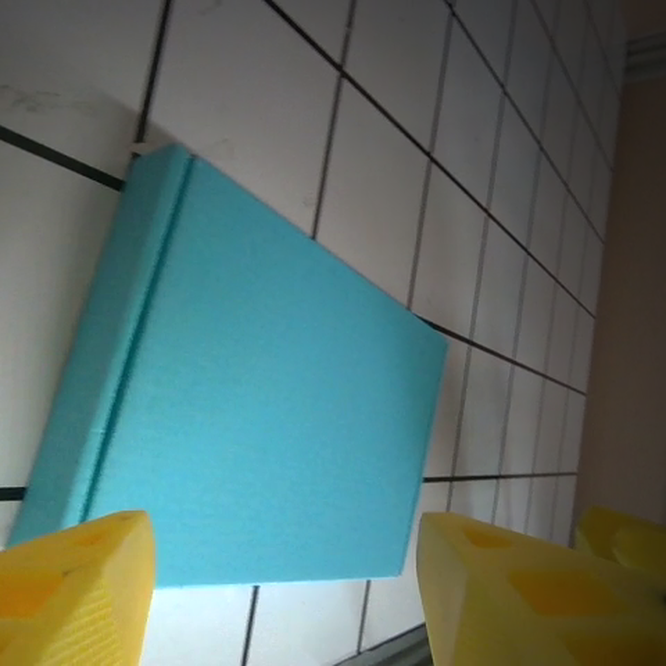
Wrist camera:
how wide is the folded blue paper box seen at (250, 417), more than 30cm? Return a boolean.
false
